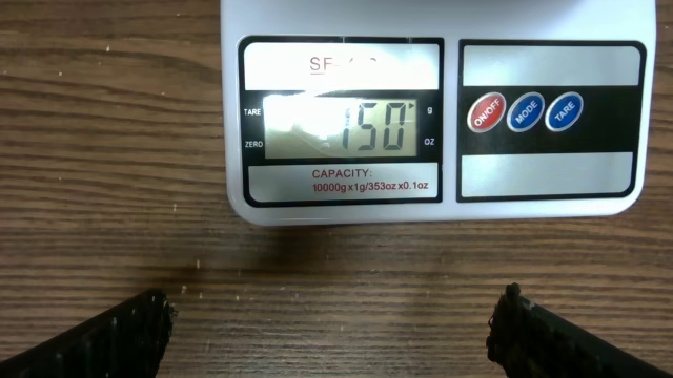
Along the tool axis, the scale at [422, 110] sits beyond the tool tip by 0.05 meters.
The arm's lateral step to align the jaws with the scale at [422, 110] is 0.03 meters to the right.
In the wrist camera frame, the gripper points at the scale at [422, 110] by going up.
